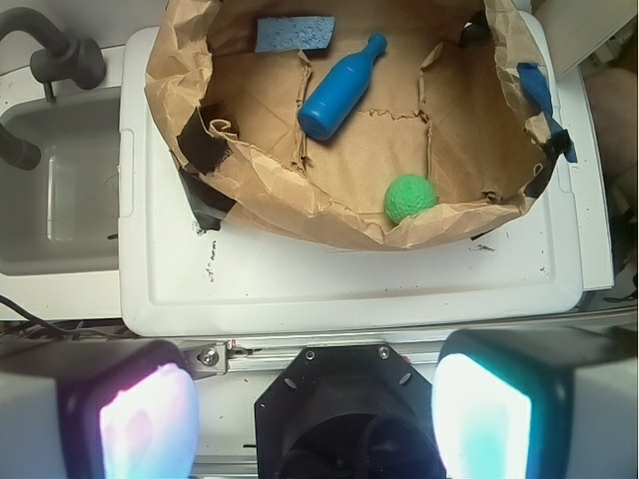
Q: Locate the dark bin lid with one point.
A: I can't see the dark bin lid here.
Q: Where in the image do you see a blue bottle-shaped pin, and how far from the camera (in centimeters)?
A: column 339, row 90, 26.9 centimetres
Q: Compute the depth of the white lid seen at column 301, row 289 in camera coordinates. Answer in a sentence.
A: In this image, the depth of the white lid seen at column 301, row 289 is roughly 29.0 centimetres.
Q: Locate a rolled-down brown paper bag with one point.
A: column 329, row 214
